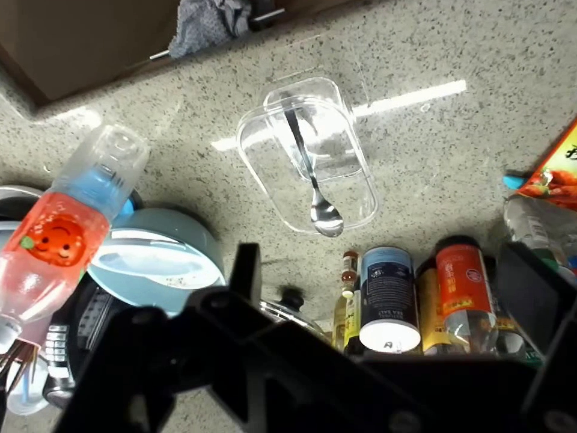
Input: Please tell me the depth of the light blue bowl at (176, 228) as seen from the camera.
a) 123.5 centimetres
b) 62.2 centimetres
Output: b
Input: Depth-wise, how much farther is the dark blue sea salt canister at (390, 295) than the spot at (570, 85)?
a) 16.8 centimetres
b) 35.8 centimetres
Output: a
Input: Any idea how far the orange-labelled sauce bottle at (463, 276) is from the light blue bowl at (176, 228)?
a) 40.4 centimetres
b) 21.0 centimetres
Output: a
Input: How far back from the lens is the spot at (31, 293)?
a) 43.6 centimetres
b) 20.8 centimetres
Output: a
